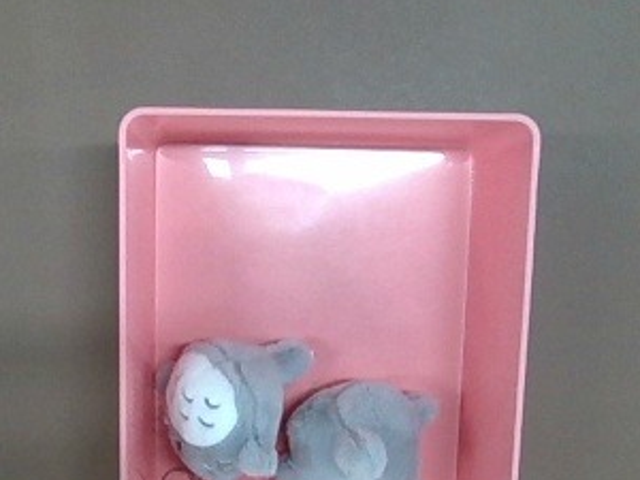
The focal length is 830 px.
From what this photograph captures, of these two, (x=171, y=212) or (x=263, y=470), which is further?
(x=171, y=212)

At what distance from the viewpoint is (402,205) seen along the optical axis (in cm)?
58.7

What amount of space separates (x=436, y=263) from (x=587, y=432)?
16.7cm

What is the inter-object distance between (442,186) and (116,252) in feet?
0.759

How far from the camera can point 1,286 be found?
563 mm

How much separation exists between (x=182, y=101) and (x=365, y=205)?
145mm

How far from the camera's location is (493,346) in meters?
0.541

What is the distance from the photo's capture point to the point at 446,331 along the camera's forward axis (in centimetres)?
59.4

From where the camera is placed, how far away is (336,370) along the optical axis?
0.588m

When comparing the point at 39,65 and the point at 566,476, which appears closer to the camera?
the point at 39,65

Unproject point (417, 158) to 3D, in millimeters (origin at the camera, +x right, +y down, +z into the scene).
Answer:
(65, -54, 586)

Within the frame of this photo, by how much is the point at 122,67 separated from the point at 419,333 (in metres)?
0.276

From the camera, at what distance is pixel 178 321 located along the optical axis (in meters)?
0.576

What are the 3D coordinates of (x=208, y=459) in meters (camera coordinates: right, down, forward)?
(-0.072, 0.141, 0.517)

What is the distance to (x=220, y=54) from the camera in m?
0.571

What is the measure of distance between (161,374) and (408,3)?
1.004ft

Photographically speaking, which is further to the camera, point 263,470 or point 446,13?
point 446,13

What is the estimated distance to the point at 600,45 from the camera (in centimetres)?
59.5

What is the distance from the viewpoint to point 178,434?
52.7cm

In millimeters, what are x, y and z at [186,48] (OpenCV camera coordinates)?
(-92, -129, 569)

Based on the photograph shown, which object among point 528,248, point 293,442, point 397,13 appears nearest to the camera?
point 528,248

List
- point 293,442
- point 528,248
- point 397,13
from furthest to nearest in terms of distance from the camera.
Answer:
point 397,13
point 293,442
point 528,248

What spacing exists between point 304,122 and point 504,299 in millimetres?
165
